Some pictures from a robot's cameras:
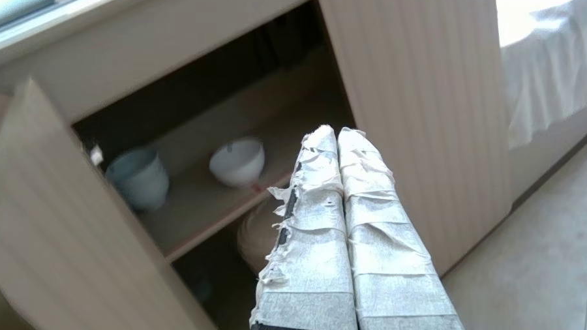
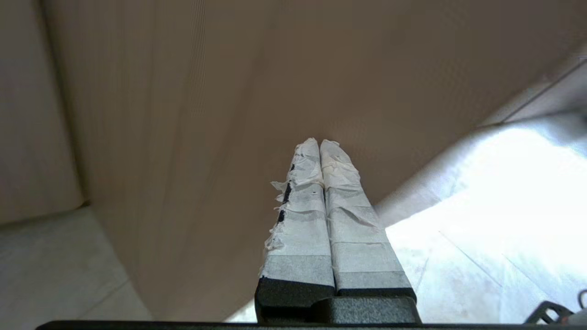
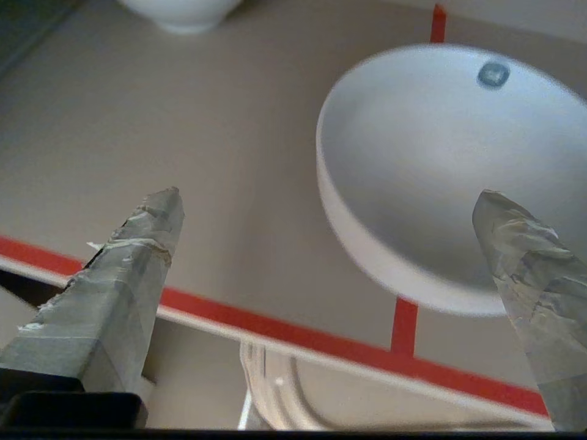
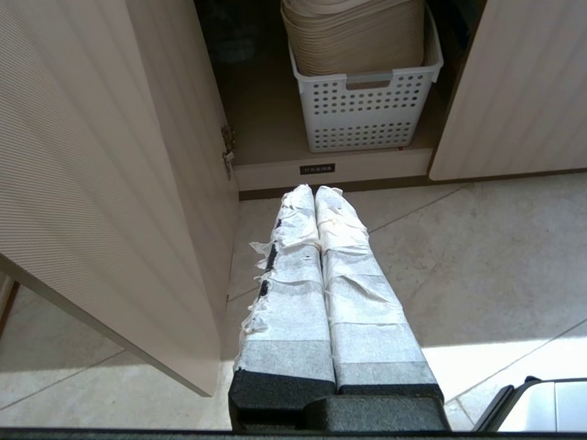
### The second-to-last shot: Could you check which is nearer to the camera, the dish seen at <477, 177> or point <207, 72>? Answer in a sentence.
It's the dish seen at <477, 177>.

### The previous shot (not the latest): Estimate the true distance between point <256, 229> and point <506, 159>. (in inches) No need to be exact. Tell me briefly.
roughly 5 inches

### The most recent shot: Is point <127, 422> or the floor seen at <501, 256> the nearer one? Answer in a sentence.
Point <127, 422> sits closer.

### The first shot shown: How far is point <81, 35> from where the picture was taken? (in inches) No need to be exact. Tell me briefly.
Approximately 20 inches.

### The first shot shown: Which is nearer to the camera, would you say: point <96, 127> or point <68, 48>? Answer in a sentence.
It's point <68, 48>.

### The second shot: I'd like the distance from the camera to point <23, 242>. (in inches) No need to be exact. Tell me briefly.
Close to 26 inches.

